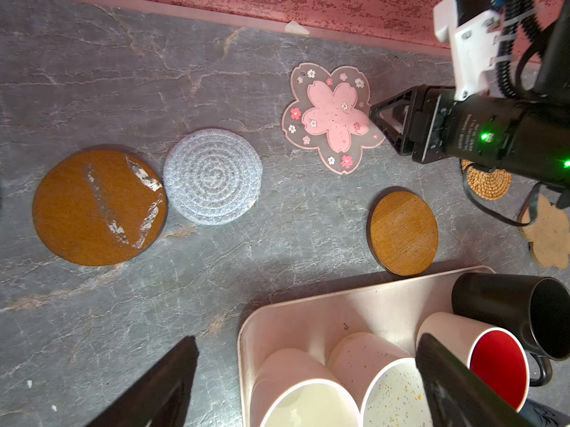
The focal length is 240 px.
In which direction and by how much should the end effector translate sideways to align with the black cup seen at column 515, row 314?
23.2 centimetres right
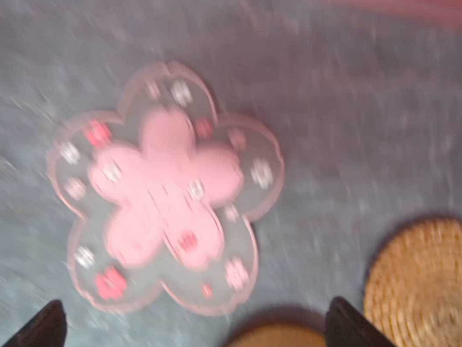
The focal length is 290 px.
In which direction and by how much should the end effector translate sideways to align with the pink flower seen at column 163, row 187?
2.0 centimetres left
